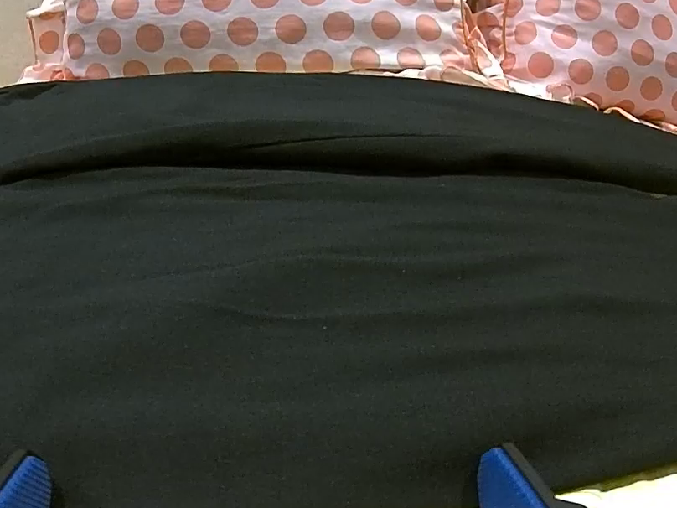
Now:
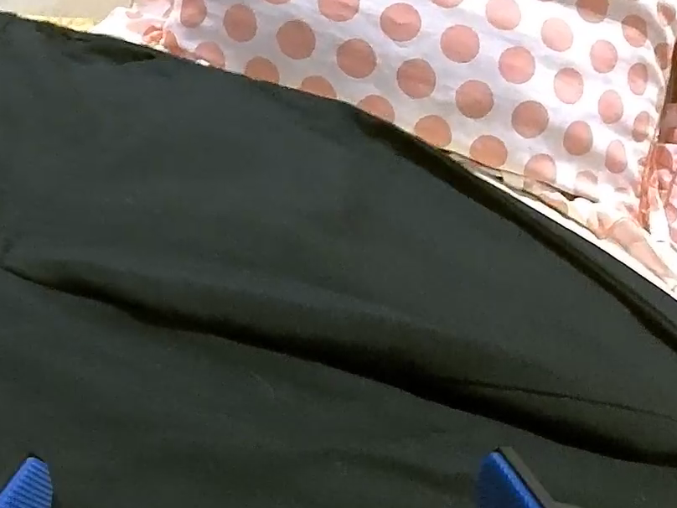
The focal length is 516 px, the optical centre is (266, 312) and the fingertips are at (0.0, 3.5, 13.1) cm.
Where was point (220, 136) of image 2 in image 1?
[97, 104]
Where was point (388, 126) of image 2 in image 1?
[233, 71]
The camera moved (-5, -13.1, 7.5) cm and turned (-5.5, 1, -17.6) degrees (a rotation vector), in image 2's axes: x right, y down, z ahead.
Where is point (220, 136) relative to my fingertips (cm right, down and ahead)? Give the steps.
Same point in image 1: (97, 104)
Lens distortion: too large to triangulate
Depth ≈ 25.6 cm
Right of the camera ≈ -2.4 cm
Down from the camera ≈ -9.1 cm
From the fingertips = (right, down, depth) − fingertips = (-2.4, -9.1, 25.6) − (0.0, 3.5, 13.1) = (-2.4, -12.6, 12.5) cm
Between the fingers? no
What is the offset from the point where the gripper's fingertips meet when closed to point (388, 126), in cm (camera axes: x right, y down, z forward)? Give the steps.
Same point in image 1: (233, 71)
Lens distortion: too large to triangulate
Depth ≈ 31.1 cm
Right of the camera ≈ 7.9 cm
Down from the camera ≈ -12.1 cm
From the fingertips = (right, down, depth) − fingertips = (7.9, -12.1, 31.1) − (0.0, 3.5, 13.1) = (7.9, -15.6, 18.0) cm
Between the fingers? no
